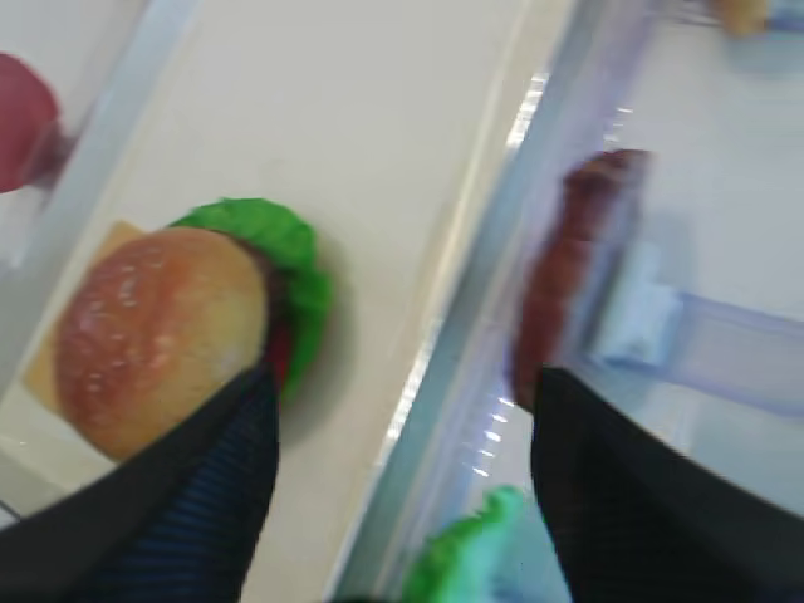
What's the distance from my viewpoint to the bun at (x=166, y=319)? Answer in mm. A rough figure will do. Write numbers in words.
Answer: two hundred forty-eight millimetres
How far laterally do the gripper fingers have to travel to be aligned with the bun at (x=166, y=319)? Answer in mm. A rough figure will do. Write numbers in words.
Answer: left: ninety-five millimetres
